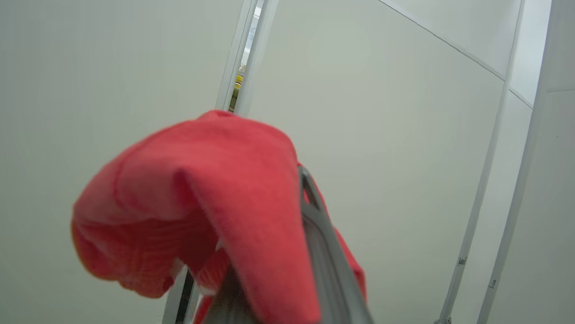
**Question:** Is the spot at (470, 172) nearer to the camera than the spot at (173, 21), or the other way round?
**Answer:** The spot at (173, 21).

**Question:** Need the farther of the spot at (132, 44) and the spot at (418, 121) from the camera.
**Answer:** The spot at (418, 121).

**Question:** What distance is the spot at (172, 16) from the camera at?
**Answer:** About 497 millimeters.

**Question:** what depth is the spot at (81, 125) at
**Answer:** About 462 millimeters.

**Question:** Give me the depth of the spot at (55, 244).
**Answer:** About 469 millimeters.

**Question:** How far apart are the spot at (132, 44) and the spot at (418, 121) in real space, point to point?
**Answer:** About 844 millimeters.

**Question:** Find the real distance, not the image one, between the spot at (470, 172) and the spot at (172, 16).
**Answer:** About 1177 millimeters.

